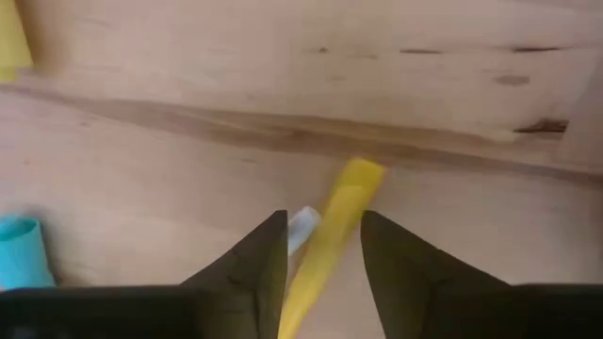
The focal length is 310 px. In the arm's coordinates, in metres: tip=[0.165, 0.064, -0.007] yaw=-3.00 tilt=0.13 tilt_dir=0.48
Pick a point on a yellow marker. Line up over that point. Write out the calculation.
Yellow marker: at (329, 246)
Where the gripper would land: (328, 219)
Error right in the image: about 0.000 m
Error up in the image: about -0.011 m
Image right, in the arm's axes = (cos(yaw), sin(yaw)) = (cos(-3.00), sin(-3.00)) = (-0.990, -0.141)
Image up, in the arm's axes = (-sin(yaw), cos(yaw)) = (0.141, -0.990)
Move = error right * image right + error up * image up = 0.000 * (-0.990, -0.141) + (-0.011) * (0.141, -0.990) = (-0.002, 0.011) m
Goal = tip + move = (0.165, 0.064) + (-0.002, 0.011) = (0.163, 0.075) m
Distance to move = sqrt((-0.002)^2 + 0.011^2) = 0.011 m
Lined up before the move (within 0.02 m)? 0.011 < 0.02, so yes
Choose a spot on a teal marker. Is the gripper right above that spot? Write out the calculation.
Teal marker: at (19, 253)
Where the gripper would land: (328, 219)
Error right in the image: about -0.123 m
Error up in the image: about -0.018 m
Image right, in the arm's axes = (cos(yaw), sin(yaw)) = (cos(-3.00), sin(-3.00)) = (-0.990, -0.141)
Image up, in the arm's axes = (-sin(yaw), cos(yaw)) = (0.141, -0.990)
Move = error right * image right + error up * image up = -0.123 * (-0.990, -0.141) + (-0.018) * (0.141, -0.990) = (0.119, 0.035) m
Goal = tip + move = (0.165, 0.064) + (0.119, 0.035) = (0.284, 0.099) m
Distance to move = sqrt(0.119^2 + 0.035^2) = 0.124 m
Lined up (within 0.02 m)? 0.124 >= 0.02, so no
